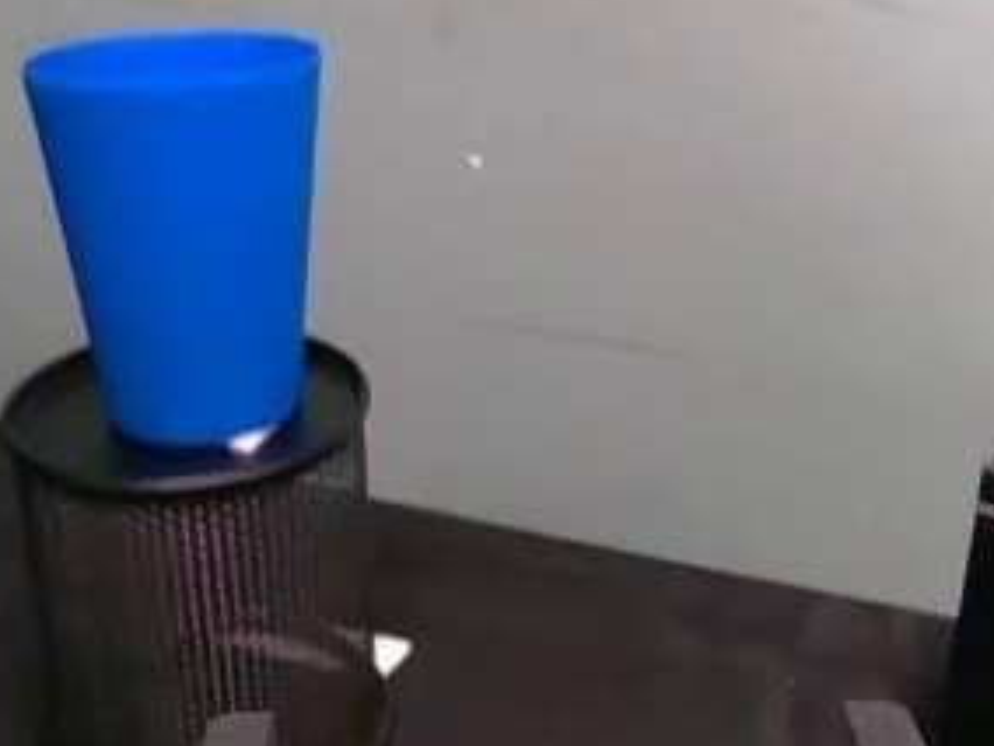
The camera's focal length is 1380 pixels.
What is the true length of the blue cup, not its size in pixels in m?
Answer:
0.096 m
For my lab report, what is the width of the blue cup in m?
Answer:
0.050 m
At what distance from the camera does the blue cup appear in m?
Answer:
0.270 m
